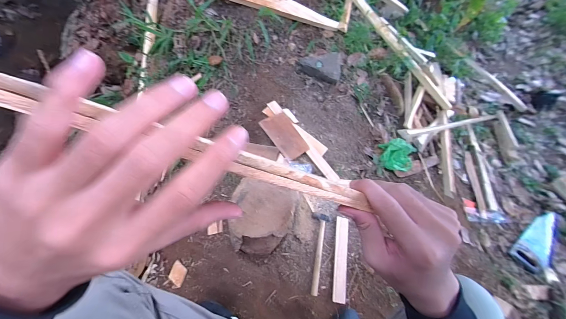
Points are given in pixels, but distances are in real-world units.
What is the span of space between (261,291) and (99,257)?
2.248ft

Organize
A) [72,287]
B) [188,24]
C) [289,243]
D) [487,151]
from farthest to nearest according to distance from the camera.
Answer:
1. [487,151]
2. [188,24]
3. [289,243]
4. [72,287]

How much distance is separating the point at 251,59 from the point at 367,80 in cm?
57.5

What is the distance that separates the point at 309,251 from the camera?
2.540 ft

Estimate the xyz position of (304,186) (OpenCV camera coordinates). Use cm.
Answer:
(1.7, 2.2, 19.9)

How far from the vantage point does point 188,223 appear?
17.5 centimetres

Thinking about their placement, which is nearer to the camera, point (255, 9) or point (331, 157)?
point (331, 157)

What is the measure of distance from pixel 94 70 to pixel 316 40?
1.17 meters

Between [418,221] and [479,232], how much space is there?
132.0 centimetres

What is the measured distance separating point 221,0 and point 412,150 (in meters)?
1.11

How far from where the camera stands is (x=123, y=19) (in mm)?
1552

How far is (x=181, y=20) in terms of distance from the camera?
1.08m

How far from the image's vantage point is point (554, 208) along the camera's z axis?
1527 millimetres

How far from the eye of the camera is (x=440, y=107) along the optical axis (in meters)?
1.44

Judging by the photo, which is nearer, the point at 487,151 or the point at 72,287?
the point at 72,287

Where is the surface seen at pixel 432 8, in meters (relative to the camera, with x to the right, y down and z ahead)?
(1.135, -1.150, 1.895)

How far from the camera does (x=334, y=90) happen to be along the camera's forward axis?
3.536 feet

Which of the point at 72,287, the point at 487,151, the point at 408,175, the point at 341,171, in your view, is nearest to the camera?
the point at 72,287

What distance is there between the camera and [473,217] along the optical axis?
49.08 inches

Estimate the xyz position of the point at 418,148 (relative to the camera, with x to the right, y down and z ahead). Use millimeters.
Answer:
(669, -55, 1230)

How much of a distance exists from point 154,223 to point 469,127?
74.40 inches

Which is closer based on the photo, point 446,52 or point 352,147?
point 352,147

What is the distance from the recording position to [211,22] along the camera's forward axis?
1.01 m
